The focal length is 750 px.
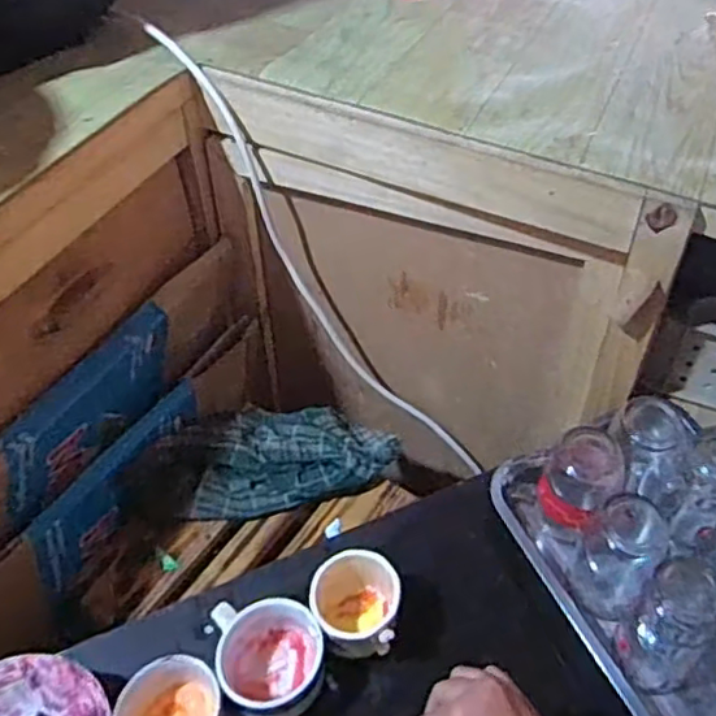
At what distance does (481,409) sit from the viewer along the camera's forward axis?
3.551 ft

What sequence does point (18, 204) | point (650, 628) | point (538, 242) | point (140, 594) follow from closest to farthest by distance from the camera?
point (650, 628) → point (18, 204) → point (538, 242) → point (140, 594)

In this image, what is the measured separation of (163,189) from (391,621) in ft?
1.811

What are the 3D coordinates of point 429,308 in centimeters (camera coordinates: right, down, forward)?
(10.1, -7.0, 99.7)

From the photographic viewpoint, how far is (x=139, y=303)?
3.054 ft

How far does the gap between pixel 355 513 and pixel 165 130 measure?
0.512 m

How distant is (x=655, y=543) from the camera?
0.681 metres

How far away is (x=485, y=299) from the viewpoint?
0.941 m

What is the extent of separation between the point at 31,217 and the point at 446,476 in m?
0.737

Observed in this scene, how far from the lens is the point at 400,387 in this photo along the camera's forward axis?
1.115 metres

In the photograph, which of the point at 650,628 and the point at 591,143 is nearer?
the point at 650,628

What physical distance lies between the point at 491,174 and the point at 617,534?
14.97 inches

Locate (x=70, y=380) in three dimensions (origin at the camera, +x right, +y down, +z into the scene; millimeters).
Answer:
(-293, 17, 849)

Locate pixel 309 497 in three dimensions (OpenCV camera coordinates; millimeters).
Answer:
(-50, 162, 946)

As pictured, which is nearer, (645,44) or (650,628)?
(650,628)

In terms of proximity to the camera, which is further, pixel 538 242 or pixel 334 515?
pixel 334 515

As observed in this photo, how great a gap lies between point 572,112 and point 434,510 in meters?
0.463

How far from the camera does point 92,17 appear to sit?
861 millimetres

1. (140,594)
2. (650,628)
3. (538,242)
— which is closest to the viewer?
(650,628)

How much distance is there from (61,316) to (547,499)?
1.749ft

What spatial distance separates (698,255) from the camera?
0.983m

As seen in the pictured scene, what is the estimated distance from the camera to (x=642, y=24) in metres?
0.942

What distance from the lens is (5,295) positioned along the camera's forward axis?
0.753 m
